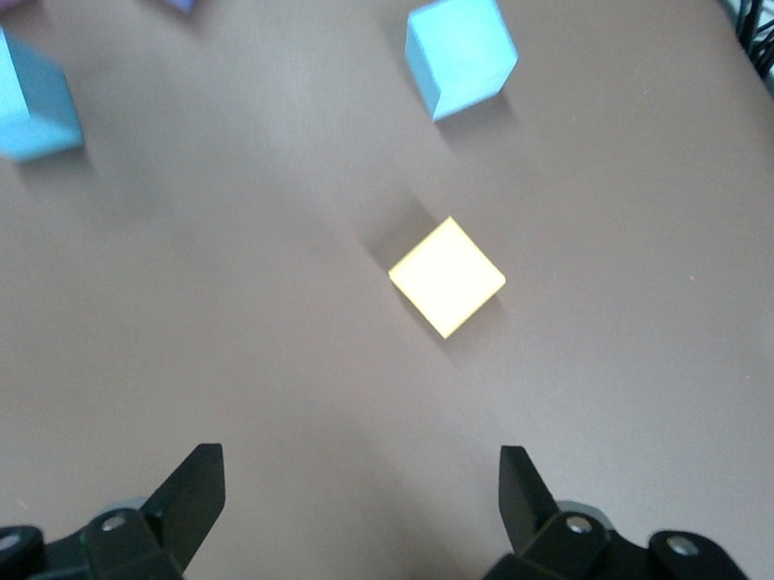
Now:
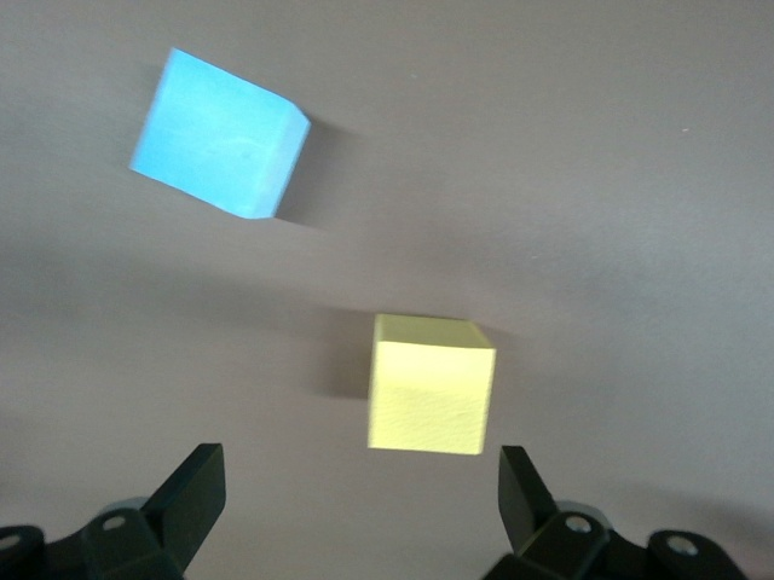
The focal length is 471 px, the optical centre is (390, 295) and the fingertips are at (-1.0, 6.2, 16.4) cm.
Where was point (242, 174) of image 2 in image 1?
[463, 72]
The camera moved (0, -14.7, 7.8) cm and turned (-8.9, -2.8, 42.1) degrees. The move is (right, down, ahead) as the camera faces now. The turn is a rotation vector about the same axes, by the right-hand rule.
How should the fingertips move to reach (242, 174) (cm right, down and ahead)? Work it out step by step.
In image 1: (463, 72)
Lens distortion: small
With the camera's turn undone = (463, 72) rotated by (8.9, 2.8, -42.1) degrees = (280, -18)
Shift in y = -18 − 174 = -192 px
Pixels from centre = -18 − 295 = -313 px
Depth = (focal length × move down − pixels from centre × move ahead) / shift = (471 × (-14.7) − (-313) × 7.8) / (-192) = (-6923.7 − (-2441.4)) / (-192) = -4482.3 / (-192) = 23.3 cm
Right of the camera = (x − centre x) × depth / focal length = (242 − 390) × 23.3 / 471 = -7.3 cm
Down from the camera = (y − centre y) × depth / focal length = (174 − 295) × 23.3 / 471 = -6.0 cm
From the fingertips = (right, down, depth) − fingertips = (-7.3, -6.0, 23.3) − (-1.0, 6.2, 16.4) = (-6.3, -12.2, 6.9) cm
Would closing now pinch that exact spot? no
